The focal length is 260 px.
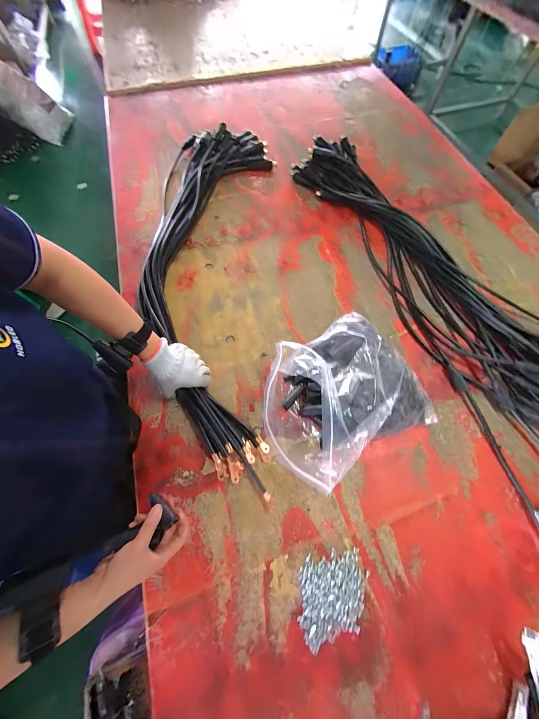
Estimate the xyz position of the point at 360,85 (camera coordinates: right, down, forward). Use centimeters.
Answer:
(40.7, -122.6, 114.8)

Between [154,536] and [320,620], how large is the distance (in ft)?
0.986

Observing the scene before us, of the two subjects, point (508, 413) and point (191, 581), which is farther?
point (508, 413)

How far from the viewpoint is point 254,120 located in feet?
3.437

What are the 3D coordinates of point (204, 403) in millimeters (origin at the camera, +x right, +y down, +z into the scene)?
(-132, 88, 520)

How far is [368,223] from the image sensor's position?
0.784 meters

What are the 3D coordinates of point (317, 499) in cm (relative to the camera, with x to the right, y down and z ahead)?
(9.2, 26.8, 49.2)

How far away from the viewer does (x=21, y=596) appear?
31.0 cm

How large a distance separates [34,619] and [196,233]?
2.709 feet

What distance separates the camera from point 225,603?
16.88 inches

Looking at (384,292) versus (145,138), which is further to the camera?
(145,138)

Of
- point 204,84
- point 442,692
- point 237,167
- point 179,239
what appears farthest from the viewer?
point 204,84

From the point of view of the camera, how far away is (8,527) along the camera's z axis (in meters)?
0.325

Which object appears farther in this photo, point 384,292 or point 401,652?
point 384,292

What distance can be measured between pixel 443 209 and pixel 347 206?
0.310 metres

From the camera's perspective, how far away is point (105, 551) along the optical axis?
37.0cm

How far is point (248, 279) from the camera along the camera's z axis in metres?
0.716

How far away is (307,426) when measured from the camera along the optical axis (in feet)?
1.800

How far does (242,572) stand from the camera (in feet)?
1.461

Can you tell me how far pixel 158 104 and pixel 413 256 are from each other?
1.189m

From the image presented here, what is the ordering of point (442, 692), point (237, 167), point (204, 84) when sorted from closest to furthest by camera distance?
point (442, 692) < point (237, 167) < point (204, 84)

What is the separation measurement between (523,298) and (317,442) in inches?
26.87

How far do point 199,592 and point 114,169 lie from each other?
1.220 metres
